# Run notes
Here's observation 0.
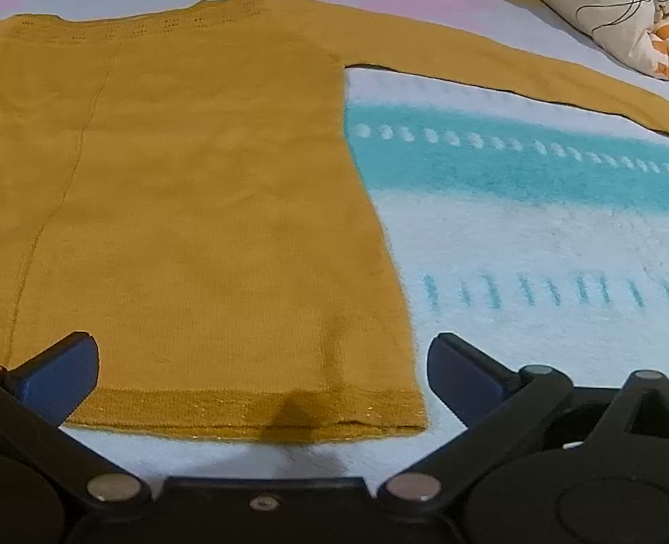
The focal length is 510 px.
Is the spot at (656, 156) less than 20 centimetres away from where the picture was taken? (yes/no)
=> no
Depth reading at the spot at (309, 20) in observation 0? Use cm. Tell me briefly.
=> Roughly 45.9 centimetres.
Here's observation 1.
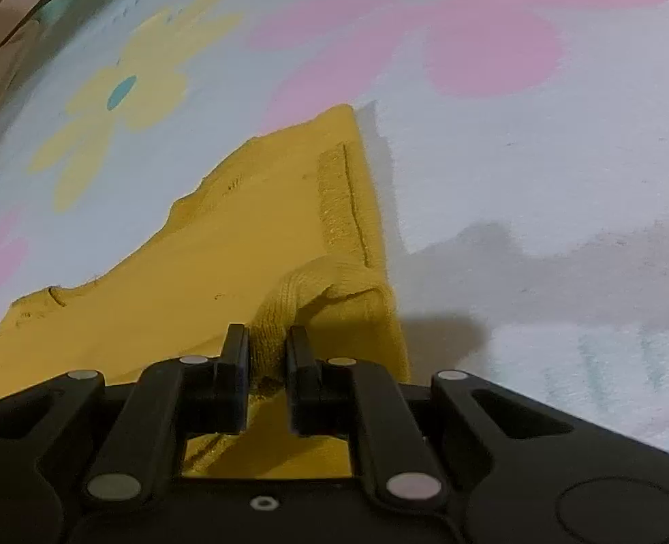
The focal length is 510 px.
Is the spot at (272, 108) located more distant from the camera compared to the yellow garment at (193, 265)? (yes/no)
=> yes
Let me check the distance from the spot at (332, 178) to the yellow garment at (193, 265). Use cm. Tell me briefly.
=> About 9.2 centimetres, straight-line.
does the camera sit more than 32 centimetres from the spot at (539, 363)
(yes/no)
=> no
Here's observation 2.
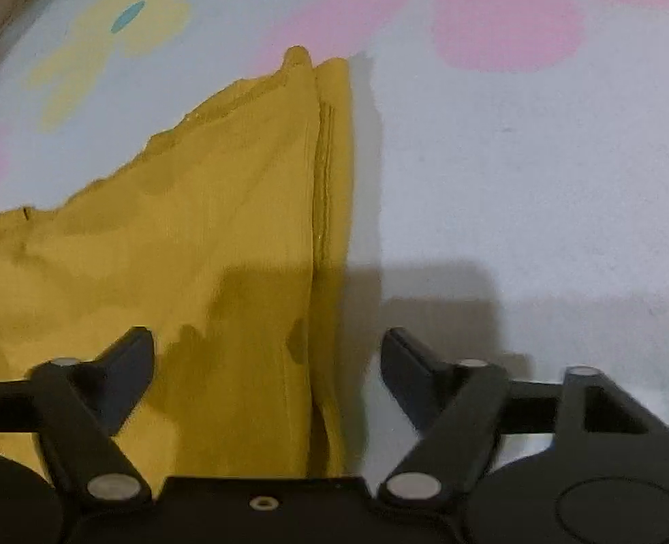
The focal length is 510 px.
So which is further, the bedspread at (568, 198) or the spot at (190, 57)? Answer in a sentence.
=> The spot at (190, 57) is the more distant one.
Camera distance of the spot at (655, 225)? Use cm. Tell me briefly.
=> Maybe 14.8 centimetres.
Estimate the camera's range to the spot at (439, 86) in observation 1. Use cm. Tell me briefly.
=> Maybe 24.9 centimetres.
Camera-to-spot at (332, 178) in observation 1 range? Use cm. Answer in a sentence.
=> It's 24.6 centimetres away.
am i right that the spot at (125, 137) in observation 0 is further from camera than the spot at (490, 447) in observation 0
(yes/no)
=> yes
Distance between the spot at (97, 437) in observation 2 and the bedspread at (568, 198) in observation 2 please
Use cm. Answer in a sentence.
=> I'd say 16.4 centimetres.
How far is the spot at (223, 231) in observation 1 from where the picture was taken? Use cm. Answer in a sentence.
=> It's 27.3 centimetres away.
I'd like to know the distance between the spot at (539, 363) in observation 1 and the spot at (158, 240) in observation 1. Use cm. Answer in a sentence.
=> They're about 24.1 centimetres apart.
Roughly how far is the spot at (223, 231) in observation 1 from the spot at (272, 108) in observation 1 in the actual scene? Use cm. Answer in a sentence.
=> My estimate is 10.0 centimetres.
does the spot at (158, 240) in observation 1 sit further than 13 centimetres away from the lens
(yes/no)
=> yes
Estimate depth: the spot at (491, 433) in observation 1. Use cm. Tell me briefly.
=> Roughly 7.2 centimetres from the viewpoint.
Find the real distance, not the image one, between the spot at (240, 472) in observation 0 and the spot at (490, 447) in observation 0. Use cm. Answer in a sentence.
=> My estimate is 14.2 centimetres.
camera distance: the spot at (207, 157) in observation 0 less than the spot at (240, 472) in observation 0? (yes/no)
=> no
